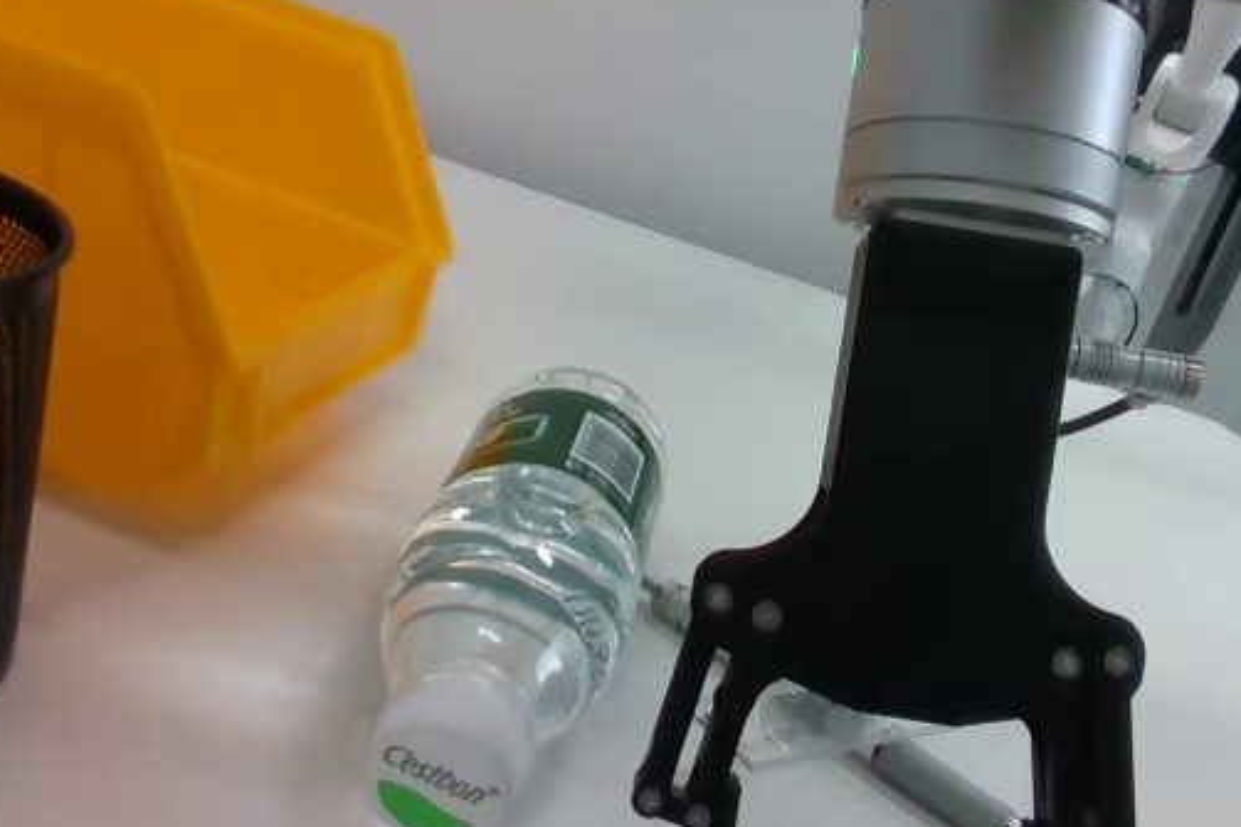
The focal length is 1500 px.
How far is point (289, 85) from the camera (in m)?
0.490
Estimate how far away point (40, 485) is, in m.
0.416
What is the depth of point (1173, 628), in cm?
55.2
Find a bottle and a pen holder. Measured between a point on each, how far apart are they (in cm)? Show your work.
Bottle: at (519, 573), depth ≈ 34.9 cm
Pen holder: at (16, 233), depth ≈ 32.8 cm
Difference in the image plane ≈ 13.0 cm
Depth difference = 34.9 - 32.8 = 2.1 cm
Straight-line distance = √(difference in the image plane² + depth difference²) = √(13.0² + 2.1²) = 13.2 cm
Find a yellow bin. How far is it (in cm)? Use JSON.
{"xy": [223, 137], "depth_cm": 50.1}
